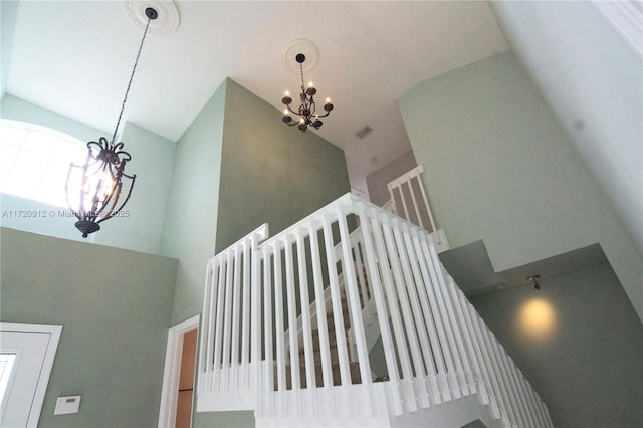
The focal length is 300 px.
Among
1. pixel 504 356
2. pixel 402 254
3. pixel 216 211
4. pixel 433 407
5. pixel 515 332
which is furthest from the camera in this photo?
pixel 515 332

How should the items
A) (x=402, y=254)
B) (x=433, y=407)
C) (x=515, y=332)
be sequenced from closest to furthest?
(x=433, y=407)
(x=402, y=254)
(x=515, y=332)

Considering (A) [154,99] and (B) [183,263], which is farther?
(A) [154,99]

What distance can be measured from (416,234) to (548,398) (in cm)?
316

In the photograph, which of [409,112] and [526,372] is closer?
[526,372]

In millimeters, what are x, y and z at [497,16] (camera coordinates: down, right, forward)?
(-2135, 1907, 3258)

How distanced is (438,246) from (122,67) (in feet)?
15.1

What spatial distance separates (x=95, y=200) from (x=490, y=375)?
9.73 ft

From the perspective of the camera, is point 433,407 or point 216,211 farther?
point 216,211

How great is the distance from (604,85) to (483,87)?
322cm

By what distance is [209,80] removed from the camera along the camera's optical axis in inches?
167

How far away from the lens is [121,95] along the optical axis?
431 cm

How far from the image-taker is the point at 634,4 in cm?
67

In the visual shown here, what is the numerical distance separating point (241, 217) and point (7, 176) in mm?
3140

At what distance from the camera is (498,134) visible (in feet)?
11.8

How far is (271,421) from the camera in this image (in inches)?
68.0

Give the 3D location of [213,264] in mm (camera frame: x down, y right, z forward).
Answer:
(493, -1050, 2928)

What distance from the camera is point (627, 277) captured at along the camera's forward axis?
259 centimetres

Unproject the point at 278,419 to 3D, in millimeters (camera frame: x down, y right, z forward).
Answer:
(1159, -241, 1699)

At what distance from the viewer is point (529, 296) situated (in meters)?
3.97

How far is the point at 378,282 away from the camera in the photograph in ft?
5.16

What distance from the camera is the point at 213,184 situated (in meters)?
3.58

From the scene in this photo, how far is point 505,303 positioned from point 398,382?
358 cm
